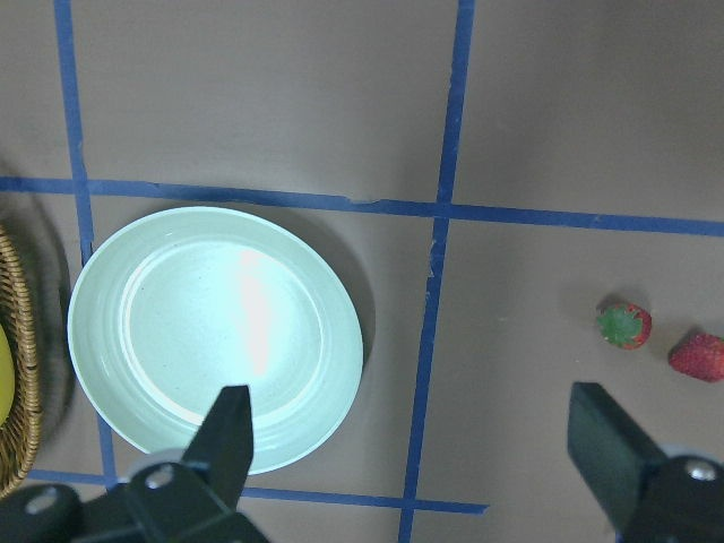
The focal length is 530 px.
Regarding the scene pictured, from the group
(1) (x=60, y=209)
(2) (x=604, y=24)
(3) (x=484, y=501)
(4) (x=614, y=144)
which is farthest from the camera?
(3) (x=484, y=501)

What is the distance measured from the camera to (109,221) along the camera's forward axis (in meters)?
0.35

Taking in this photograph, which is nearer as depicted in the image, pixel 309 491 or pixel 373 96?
pixel 373 96

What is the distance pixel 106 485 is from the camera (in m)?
0.42

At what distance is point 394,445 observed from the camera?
40.0 centimetres

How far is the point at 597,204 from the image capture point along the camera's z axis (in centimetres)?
33.9

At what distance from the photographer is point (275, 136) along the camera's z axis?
1.089ft

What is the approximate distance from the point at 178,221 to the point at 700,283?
0.34m

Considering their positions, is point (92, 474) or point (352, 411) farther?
point (92, 474)

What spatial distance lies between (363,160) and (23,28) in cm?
22.0

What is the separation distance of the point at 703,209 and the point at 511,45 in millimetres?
163

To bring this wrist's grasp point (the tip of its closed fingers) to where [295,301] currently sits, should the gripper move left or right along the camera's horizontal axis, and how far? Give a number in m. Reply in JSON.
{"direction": "left", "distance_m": 0.062}

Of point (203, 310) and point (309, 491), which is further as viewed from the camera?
point (309, 491)

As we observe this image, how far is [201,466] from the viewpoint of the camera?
0.355ft

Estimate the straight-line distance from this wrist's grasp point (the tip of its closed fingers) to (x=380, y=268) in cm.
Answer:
20.1

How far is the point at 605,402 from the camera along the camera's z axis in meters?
0.13

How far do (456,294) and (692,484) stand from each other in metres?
0.27

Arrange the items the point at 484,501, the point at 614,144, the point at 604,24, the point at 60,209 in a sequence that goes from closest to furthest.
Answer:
the point at 604,24
the point at 614,144
the point at 60,209
the point at 484,501

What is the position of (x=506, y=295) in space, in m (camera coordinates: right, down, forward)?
(0.092, 0.017, 0.360)

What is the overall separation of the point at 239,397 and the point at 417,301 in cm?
23.8

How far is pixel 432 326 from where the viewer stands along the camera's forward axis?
369mm

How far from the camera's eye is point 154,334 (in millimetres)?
370

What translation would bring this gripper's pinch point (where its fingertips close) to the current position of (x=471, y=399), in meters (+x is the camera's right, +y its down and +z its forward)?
(0.062, 0.056, 0.227)

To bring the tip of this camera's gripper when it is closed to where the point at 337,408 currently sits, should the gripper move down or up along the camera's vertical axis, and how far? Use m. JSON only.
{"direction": "down", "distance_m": 0.057}

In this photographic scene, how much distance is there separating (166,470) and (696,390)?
1.292 ft

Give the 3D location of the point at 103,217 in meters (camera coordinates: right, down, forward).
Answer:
(-0.178, -0.035, 0.352)

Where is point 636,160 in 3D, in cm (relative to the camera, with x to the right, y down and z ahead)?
(16.6, -6.9, 33.0)
